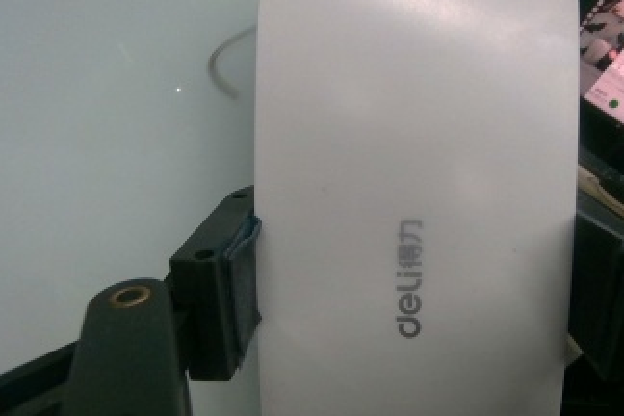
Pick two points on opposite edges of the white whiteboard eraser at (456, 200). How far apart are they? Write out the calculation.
Actual span ≈ 6.4 cm
Edges: (255, 200), (574, 200)
Span in pixels = 574 - 255 = 319 px
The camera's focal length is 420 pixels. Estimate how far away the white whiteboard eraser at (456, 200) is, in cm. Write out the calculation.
Distance from the camera = focal length × actual span / span in pixels = 420 × 6.4 / 319 = 8.4 cm
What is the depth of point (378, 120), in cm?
8.3
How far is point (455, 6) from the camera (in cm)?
8.1
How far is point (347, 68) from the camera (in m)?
0.082
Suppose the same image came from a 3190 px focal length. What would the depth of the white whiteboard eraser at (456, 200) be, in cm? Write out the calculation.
Distance from the camera = focal length × actual span / span in pixels = 3190 × 6.4 / 319 = 64.0 cm
